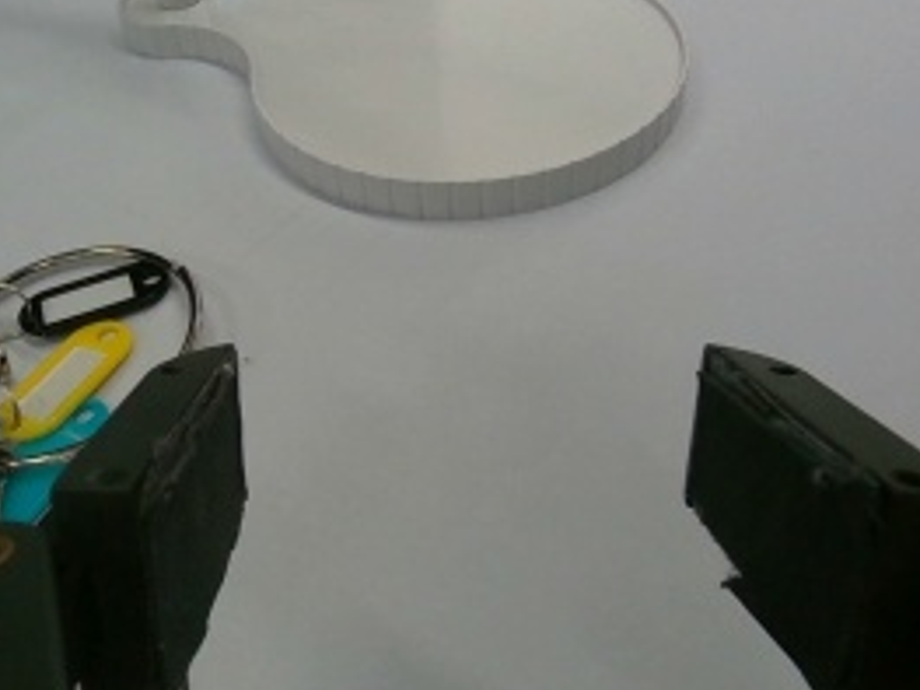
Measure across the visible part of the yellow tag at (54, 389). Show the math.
Real size ≈ 4.7 cm
Edges: (5, 436), (122, 326)
Size in the image = √((122 - 5)² + (436 - 326)²) = 161 px
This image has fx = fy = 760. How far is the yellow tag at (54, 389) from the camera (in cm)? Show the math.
Distance from the camera = focal length × real size / size in the image = 760 × 4.7 / 161 = 22.2 cm
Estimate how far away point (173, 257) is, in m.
0.258
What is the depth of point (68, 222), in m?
0.275
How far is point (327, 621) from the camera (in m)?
0.175
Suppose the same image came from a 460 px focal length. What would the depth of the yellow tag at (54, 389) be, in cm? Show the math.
Distance from the camera = focal length × real size / size in the image = 460 × 4.7 / 161 = 13.4 cm
